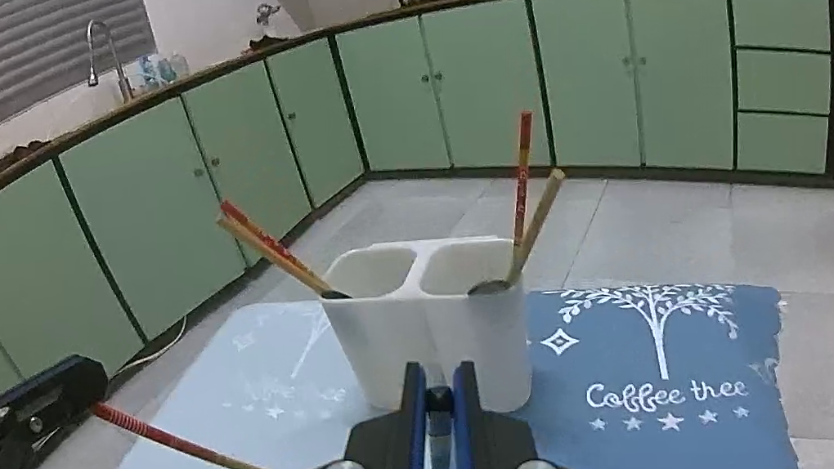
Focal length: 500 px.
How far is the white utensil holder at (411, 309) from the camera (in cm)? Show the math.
Actual size ≈ 13.9 cm
Edges: (336, 334), (525, 322)
Size in pixels = √((525 − 336)² + (334 − 322)²) = 189 px
Distance from the camera = focal length × actual size / size in pixels = 500 × 13.9 / 189 = 36.8 cm
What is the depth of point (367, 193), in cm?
232.6
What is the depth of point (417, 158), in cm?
228.7
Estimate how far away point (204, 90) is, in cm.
155.1
